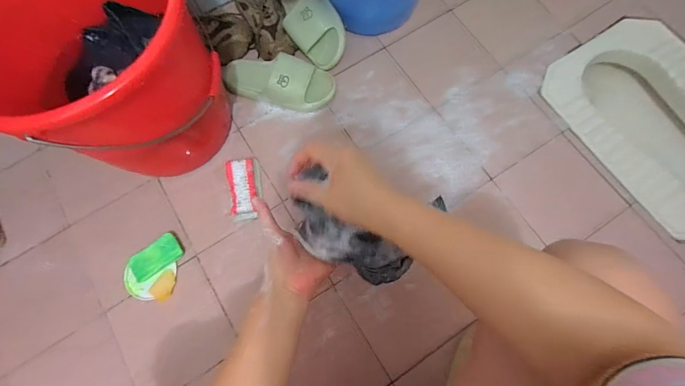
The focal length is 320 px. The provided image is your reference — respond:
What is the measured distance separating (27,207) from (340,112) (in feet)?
2.27

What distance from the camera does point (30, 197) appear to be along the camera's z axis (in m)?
0.67

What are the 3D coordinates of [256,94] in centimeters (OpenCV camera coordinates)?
(-19.5, -22.2, 71.3)

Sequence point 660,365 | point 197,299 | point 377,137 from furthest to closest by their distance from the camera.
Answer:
point 377,137 > point 197,299 > point 660,365

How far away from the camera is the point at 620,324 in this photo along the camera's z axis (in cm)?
22.1

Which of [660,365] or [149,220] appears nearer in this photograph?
[660,365]

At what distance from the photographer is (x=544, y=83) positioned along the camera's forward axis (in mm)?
729

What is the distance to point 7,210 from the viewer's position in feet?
2.17

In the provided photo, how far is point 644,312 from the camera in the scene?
225 millimetres

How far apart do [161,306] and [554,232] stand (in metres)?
0.79

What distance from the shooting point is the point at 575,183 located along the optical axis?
2.163ft

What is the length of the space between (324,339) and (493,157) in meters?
0.51

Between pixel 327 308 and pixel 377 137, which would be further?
pixel 377 137

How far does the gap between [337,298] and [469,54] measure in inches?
24.21

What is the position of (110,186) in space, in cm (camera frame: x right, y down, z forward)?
(-49.9, -1.3, 68.0)

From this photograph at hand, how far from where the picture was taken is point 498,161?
67.6 cm

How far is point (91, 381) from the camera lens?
58.1 centimetres

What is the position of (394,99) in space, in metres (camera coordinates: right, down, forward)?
(0.121, -0.216, 0.731)

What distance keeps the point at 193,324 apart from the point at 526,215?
69.5 centimetres

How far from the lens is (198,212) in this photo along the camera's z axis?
2.197ft

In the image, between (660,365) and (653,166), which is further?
(653,166)

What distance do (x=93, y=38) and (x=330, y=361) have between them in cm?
74.1

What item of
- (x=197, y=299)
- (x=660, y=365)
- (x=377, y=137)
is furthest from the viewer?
(x=377, y=137)
